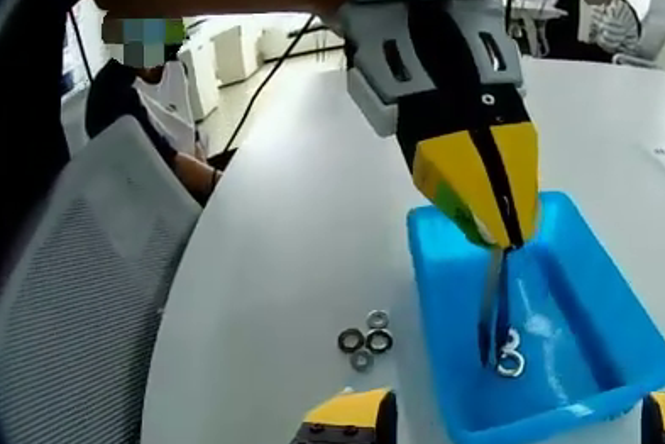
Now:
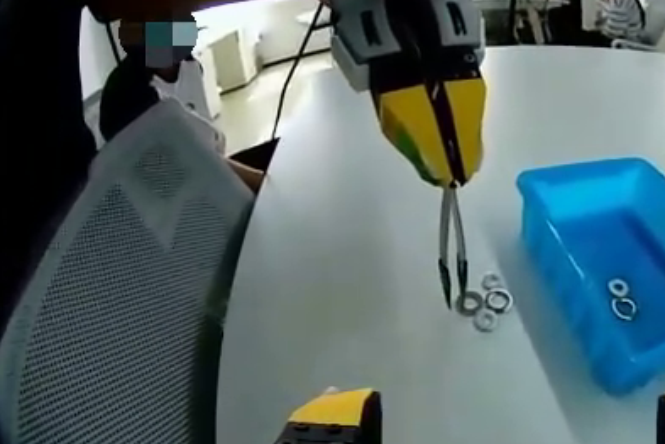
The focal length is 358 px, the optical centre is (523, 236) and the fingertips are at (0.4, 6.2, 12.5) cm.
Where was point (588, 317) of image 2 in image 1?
[445, 375]
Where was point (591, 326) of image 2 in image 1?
[446, 385]
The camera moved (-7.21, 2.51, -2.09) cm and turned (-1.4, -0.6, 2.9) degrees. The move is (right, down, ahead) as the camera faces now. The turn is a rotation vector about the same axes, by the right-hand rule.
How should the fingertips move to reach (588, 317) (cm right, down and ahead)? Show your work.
In image 1: (445, 375)
Lens distortion: small
Corrected for the turn = (445, 375) rotated by (1.4, 0.6, -2.9) degrees = (456, 368)
Shift in x = 456 - 588 = -132 px
Pixels from centre = 456 - 523 = -67 px
Depth = (focal length × move right - pixels from centre × move ahead) / shift = (358 × (-7.21) - (-67) × (-2.09)) / (-132) = (-2581.18 - 140.03) / (-132) = -2721.21 / (-132) = 20.6 cm
Right of the camera ≈ 3.8 cm
Down from the camera ≈ 4.8 cm
Offset = (right, down, depth) - fingertips = (3.8, 4.8, 20.6) - (0.4, 6.2, 12.5) = (3.4, -1.4, 8.1) cm
Between the fingers? no
